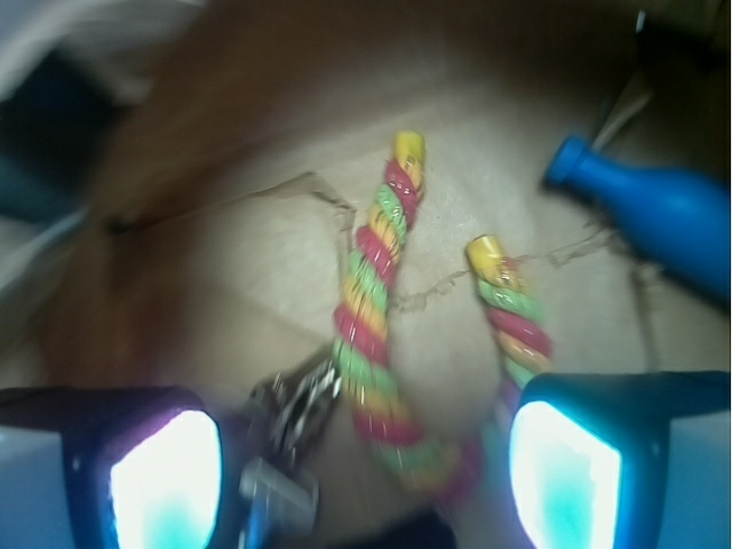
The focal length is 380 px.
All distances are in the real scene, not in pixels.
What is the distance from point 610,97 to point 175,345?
0.208 metres

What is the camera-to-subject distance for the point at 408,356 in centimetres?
14.5

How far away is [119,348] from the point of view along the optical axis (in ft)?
0.498

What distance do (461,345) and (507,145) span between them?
84mm

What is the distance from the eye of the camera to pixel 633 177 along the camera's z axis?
0.127 meters

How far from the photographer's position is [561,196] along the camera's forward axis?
0.148m

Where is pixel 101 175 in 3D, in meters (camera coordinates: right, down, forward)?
(-0.057, -0.024, 0.084)

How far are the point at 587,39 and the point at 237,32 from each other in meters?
0.141

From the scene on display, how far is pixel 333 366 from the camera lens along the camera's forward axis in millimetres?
135

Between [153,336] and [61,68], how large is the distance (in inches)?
4.17

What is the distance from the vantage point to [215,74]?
125 millimetres

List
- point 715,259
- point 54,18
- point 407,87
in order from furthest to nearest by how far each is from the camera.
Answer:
point 407,87 > point 715,259 > point 54,18

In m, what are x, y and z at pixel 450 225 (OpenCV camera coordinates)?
(0.041, -0.022, 0.150)

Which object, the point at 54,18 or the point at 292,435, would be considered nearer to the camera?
the point at 54,18

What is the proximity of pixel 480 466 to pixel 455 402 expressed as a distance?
2.4 cm

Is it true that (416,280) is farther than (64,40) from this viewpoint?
Yes

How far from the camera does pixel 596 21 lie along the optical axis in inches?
5.45

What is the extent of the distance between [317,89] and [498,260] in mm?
97

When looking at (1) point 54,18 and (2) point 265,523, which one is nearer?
(1) point 54,18

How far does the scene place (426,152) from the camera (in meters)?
0.154

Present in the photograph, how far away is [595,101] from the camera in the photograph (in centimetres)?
15.0

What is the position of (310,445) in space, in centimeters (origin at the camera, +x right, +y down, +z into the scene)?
(-1.4, 6.2, 14.0)

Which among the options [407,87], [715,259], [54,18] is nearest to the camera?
[54,18]
